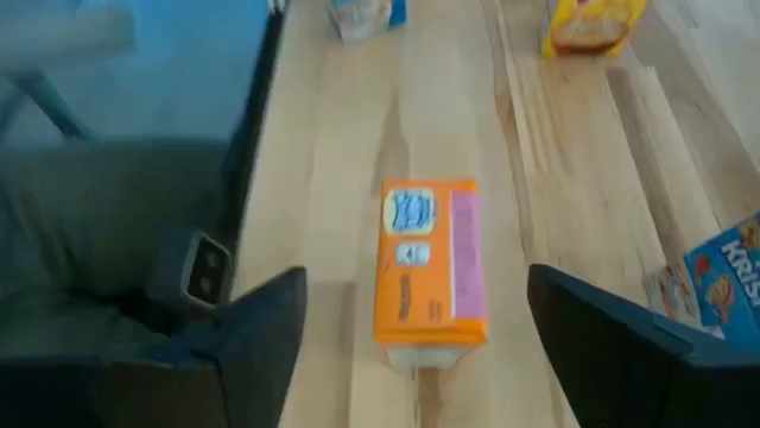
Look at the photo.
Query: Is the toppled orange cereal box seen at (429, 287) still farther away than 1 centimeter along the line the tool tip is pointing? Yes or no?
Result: yes
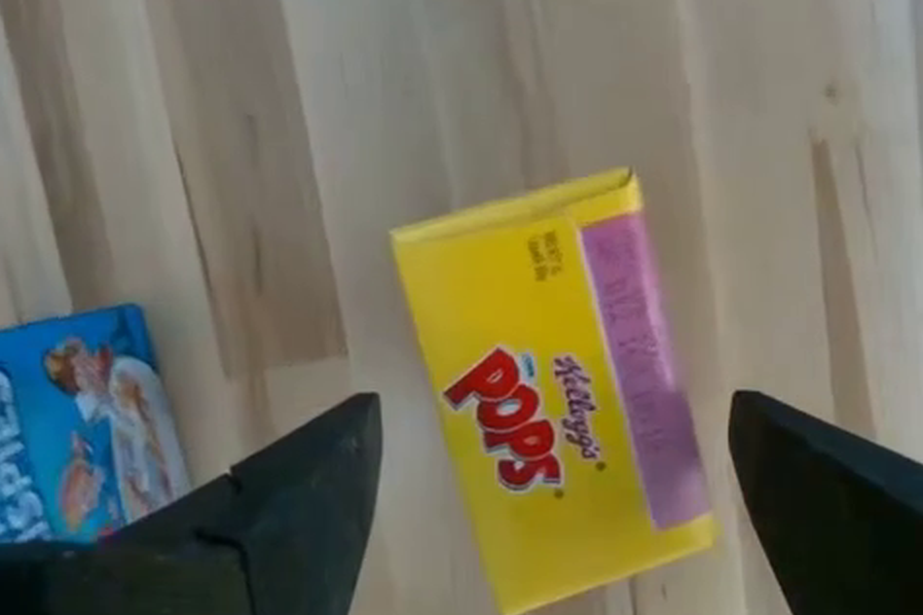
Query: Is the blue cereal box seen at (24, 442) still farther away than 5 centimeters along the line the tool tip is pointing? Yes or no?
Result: no
